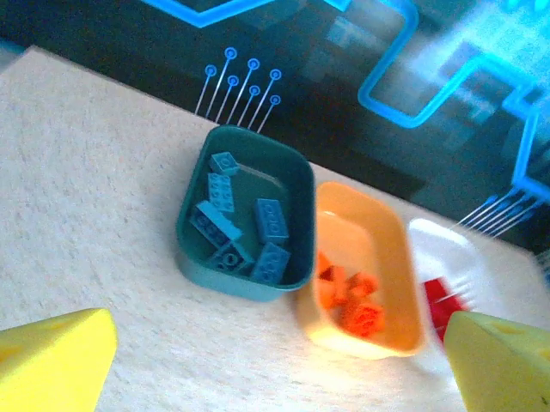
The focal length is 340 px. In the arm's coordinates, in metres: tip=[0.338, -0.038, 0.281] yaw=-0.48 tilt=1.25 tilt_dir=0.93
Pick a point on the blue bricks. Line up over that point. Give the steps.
Blue bricks: pixel (222, 191)
Spot straight below the gripper: below the image
Offset right in the image ~ 0.031 m
Offset up in the image ~ 0.282 m
Image right, in the arm's axes = (cos(yaw), sin(yaw)) = (cos(-0.48), sin(-0.48)) = (0.887, -0.462)
Image up, in the arm's axes = (-sin(yaw), cos(yaw)) = (0.462, 0.887)
Move = offset right * image right + offset up * image up = 0.031 * (0.887, -0.462) + 0.282 * (0.462, 0.887) = (0.158, 0.236) m
Target = tip + move = (0.338, -0.038) + (0.158, 0.236) = (0.496, 0.198) m
Distance to move = sqrt(0.158**2 + 0.236**2) = 0.284 m
Lined up already (within 0.02 m)? 0.284 >= 0.02, so no
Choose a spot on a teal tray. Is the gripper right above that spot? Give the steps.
Teal tray: pixel (219, 276)
Spot straight below the gripper: below the image
Offset right in the image ~ 0.037 m
Offset up in the image ~ 0.137 m
Image right, in the arm's axes = (cos(yaw), sin(yaw)) = (cos(-0.48), sin(-0.48)) = (0.887, -0.462)
Image up, in the arm's axes = (-sin(yaw), cos(yaw)) = (0.462, 0.887)
Move = offset right * image right + offset up * image up = 0.037 * (0.887, -0.462) + 0.137 * (0.462, 0.887) = (0.096, 0.104) m
Target = tip + move = (0.338, -0.038) + (0.096, 0.104) = (0.434, 0.066) m
Distance to move = sqrt(0.096**2 + 0.104**2) = 0.142 m
Lined up (within 0.02 m)? 0.142 >= 0.02, so no
